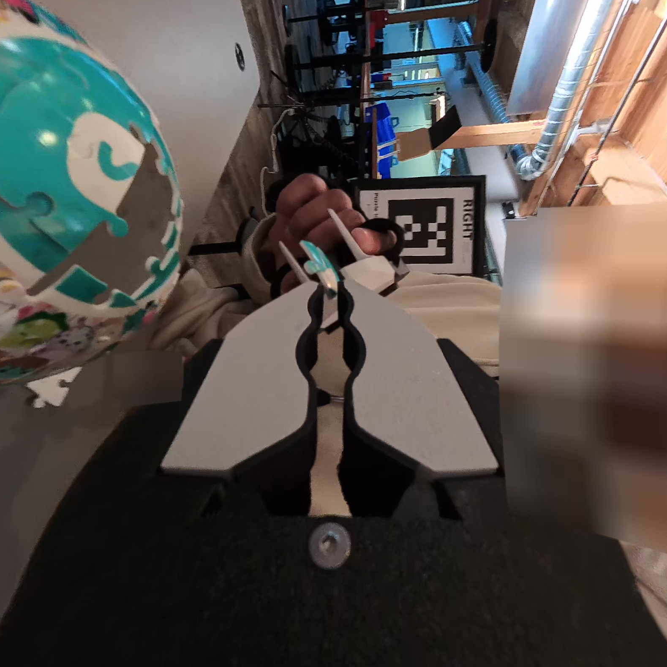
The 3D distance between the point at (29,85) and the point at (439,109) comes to 117.7 inches.
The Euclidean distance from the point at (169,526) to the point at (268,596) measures 0.8 inches.
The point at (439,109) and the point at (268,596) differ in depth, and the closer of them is the point at (268,596).
